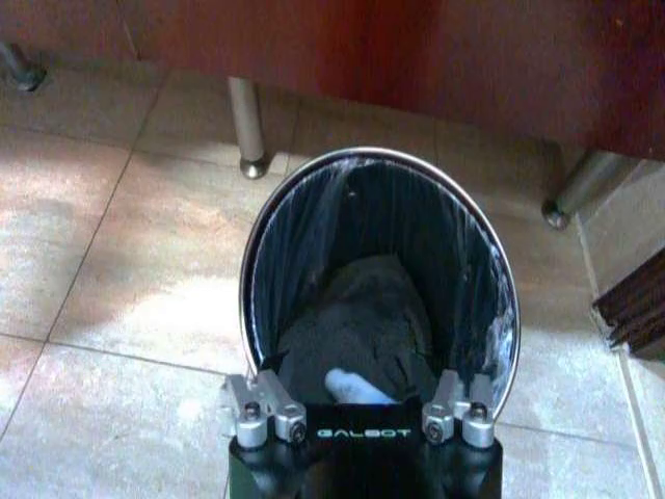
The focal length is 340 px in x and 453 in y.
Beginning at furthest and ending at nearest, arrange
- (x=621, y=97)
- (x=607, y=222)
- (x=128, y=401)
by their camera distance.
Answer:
(x=607, y=222), (x=128, y=401), (x=621, y=97)

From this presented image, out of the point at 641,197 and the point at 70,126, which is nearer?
the point at 641,197

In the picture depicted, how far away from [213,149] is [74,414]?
414mm

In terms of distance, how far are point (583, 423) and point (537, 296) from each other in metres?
0.167

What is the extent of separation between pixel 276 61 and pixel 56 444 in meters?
0.493

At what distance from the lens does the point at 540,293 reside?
617mm

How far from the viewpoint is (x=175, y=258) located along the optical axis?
59.3cm

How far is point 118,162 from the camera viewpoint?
2.174ft

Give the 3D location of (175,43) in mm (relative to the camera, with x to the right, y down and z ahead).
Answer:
(-206, -205, 434)

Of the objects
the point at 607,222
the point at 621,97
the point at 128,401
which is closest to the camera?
the point at 621,97

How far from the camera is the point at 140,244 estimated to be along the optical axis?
598 millimetres

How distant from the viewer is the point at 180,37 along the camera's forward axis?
42.7 cm

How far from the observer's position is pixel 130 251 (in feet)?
1.942

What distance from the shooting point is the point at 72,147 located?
2.192 feet

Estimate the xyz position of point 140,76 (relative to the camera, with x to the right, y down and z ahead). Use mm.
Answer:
(-436, -302, 756)

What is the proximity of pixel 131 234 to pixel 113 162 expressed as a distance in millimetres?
141

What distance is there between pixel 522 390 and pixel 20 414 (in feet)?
2.457

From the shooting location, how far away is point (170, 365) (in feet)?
1.708

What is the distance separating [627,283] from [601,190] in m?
0.137

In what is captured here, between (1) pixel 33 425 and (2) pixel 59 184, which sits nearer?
(1) pixel 33 425

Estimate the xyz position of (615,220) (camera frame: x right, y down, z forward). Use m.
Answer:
(0.489, -0.046, 0.588)

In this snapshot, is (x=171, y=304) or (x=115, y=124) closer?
(x=171, y=304)

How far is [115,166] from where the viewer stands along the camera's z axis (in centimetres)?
65.8
